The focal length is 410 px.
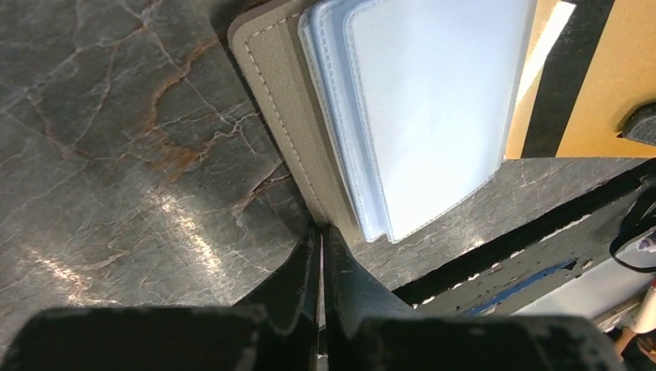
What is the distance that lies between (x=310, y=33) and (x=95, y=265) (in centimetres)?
8.9

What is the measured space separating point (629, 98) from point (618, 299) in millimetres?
539

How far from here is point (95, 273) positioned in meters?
0.118

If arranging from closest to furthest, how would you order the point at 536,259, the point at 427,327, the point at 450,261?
1. the point at 427,327
2. the point at 450,261
3. the point at 536,259

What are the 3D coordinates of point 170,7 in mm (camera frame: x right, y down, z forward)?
(-31, -35, 79)

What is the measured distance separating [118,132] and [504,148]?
12.5 cm

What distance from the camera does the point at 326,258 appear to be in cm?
11.5

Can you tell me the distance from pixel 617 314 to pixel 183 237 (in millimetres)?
687

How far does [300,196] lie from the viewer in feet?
0.438

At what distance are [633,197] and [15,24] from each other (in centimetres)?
34.5

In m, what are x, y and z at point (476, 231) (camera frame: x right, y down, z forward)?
(0.078, 0.024, 0.213)

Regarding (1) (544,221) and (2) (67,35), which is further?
(1) (544,221)

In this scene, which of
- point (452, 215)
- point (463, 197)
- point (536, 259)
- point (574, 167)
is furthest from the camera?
point (536, 259)

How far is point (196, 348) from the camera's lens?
3.1 cm

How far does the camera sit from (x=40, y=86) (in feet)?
0.258

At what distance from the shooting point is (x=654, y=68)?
119mm

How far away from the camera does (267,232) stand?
0.139 metres

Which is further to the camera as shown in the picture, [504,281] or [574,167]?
[504,281]

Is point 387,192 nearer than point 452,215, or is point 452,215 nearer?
point 387,192

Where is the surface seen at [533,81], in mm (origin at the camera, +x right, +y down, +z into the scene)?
(63, -32, 124)

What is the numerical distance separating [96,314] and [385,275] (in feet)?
0.586

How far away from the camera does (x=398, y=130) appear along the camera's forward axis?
0.114 metres

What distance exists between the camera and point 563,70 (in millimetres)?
122
